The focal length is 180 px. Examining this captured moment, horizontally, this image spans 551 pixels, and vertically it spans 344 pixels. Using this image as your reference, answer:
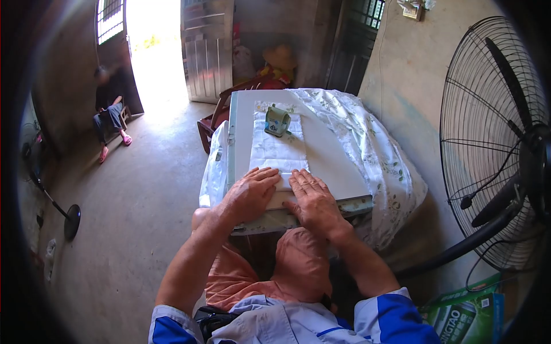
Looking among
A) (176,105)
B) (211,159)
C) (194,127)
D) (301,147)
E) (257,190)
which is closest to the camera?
(257,190)

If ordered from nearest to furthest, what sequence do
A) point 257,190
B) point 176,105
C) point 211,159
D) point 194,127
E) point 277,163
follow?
point 257,190, point 277,163, point 211,159, point 194,127, point 176,105

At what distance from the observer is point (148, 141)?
122.4cm

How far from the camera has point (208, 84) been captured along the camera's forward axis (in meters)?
1.516

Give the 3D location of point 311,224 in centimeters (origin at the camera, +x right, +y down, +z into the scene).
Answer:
(4.6, 9.8, 33.7)

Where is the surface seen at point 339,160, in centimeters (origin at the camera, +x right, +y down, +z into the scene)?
(14.9, -4.0, 49.9)

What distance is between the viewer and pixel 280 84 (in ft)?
5.798

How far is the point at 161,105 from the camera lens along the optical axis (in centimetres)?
160.7

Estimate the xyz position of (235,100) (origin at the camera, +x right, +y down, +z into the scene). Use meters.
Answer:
(-0.219, -0.306, 0.663)

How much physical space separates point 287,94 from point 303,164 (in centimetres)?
40.9

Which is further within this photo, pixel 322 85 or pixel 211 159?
pixel 322 85

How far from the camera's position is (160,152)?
1.196 m

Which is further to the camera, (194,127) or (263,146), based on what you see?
(194,127)

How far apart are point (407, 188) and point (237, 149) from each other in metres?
0.504

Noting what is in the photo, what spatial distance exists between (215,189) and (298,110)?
1.325 ft

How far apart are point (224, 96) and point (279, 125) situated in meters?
0.472

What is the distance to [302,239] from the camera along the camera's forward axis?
55.1cm

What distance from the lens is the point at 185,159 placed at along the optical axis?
1206 mm

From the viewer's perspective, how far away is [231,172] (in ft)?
1.416

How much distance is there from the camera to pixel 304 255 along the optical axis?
514 mm

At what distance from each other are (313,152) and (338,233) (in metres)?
0.261

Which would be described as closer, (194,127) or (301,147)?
(301,147)

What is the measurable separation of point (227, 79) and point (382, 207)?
65.60 inches
